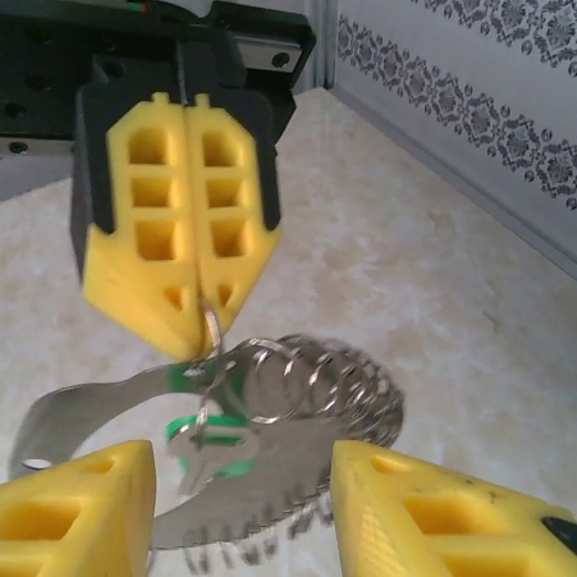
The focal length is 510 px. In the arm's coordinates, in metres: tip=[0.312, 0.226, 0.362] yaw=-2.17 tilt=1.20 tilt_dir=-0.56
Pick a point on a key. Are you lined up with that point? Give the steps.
Key: at (211, 434)
Going straight down, the gripper lands: below the picture
Offset right in the picture ≈ -0.010 m
Offset up in the picture ≈ 0.018 m
Picture right, in the arm's axes = (cos(yaw), sin(yaw)) = (cos(-2.17), sin(-2.17)) = (-0.564, -0.826)
Picture up, in the arm's axes = (-sin(yaw), cos(yaw)) = (0.826, -0.564)
Move = offset right × picture right + offset up × picture up = -0.010 × (-0.564, -0.826) + 0.018 × (0.826, -0.564) = (0.021, -0.002) m
Goal = tip + move = (0.312, 0.226) + (0.021, -0.002) = (0.333, 0.224) m
Distance to move = √(0.021² + (-0.002)²) = 0.021 m
Lined up (within 0.02 m)? 0.021 ≥ 0.02, so no
